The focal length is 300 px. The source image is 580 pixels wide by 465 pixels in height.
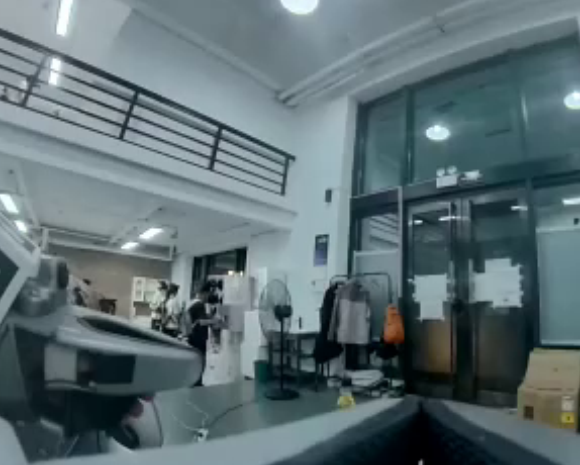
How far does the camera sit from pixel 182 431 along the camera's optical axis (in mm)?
2593

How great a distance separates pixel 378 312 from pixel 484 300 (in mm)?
1372

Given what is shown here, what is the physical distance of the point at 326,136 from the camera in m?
4.93

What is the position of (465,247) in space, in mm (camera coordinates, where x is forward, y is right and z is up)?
(3056, 1965, -161)

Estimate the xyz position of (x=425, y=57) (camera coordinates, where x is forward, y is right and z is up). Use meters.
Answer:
(3.704, 1.695, 2.537)

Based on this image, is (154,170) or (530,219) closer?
(530,219)

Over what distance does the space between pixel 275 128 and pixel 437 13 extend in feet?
10.28

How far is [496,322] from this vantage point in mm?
2596

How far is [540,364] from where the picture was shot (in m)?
1.82

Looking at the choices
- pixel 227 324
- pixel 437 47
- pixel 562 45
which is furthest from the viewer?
pixel 227 324

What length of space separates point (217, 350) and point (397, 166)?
431.8cm

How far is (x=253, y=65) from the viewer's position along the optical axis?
16.535 ft

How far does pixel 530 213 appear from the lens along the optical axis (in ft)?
8.20

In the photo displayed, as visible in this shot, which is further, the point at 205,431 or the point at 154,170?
the point at 154,170

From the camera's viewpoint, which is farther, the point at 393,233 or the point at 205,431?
the point at 393,233

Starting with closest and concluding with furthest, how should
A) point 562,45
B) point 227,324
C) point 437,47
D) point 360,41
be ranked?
point 562,45
point 437,47
point 360,41
point 227,324

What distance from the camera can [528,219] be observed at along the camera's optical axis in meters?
2.51

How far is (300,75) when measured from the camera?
5122 millimetres

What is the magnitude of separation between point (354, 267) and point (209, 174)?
7.688 feet

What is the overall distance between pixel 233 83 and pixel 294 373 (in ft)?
14.51

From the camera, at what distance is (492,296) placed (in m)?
2.69

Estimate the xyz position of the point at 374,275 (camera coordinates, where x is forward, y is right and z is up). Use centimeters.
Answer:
(372.6, 103.7, -55.0)

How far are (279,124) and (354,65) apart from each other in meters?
1.66
